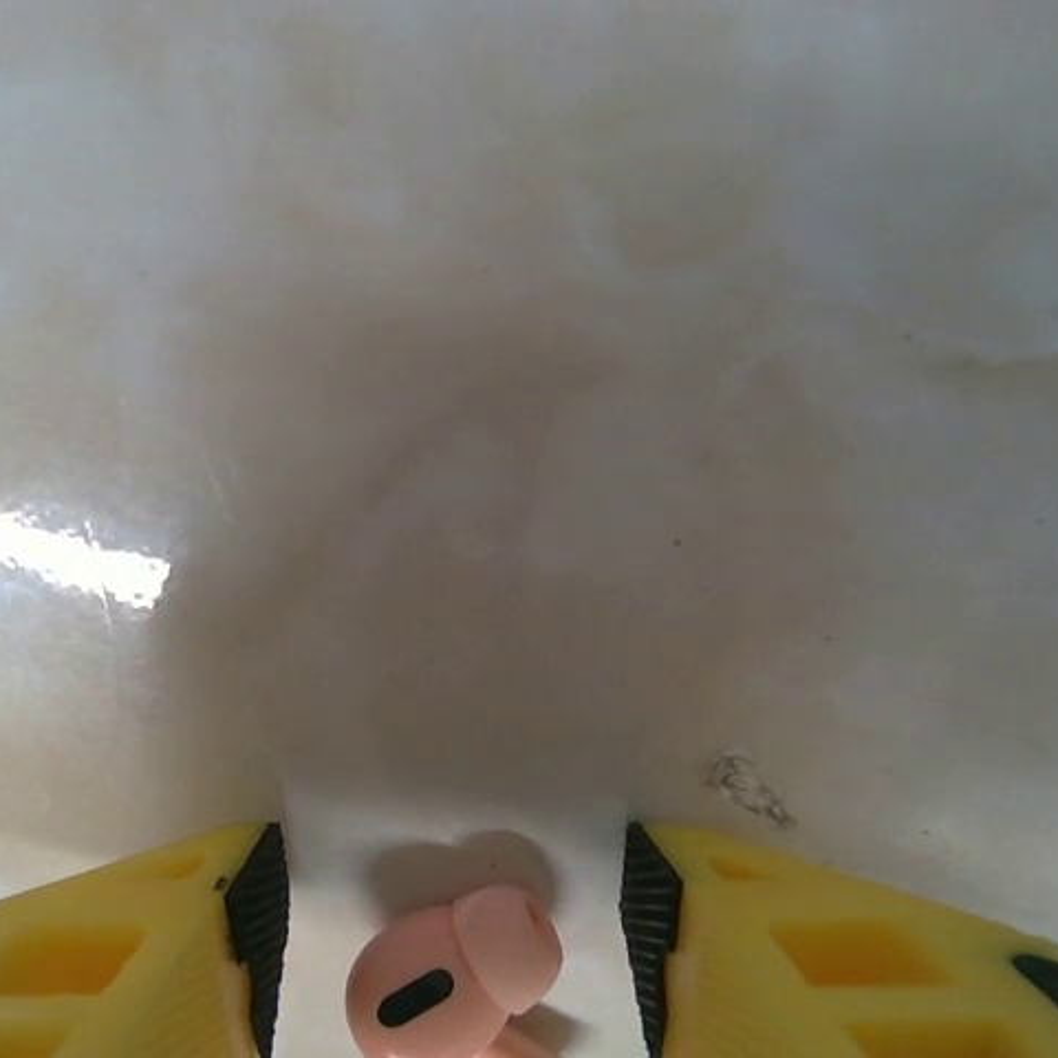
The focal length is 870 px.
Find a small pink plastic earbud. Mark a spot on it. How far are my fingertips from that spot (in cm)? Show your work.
Where the fingertips would meet: pixel (458, 865), depth ~ 9.3 cm
Small pink plastic earbud: pixel (435, 990), depth ~ 8.8 cm
Ahead = object depth - fingertip depth = 8.8 - 9.3 = -0.5 cm
Right of the fingertips ~ -0.2 cm
Down from the fingertips ~ 1.1 cm
Distance = sqrt(ahead**2 + right**2 + down**2) = sqrt((-0.5)**2 + (-0.2)**2 + 1.1**2) = 1.2 cm
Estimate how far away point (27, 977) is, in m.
0.069
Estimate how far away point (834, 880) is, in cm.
7.5
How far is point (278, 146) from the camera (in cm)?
6.9
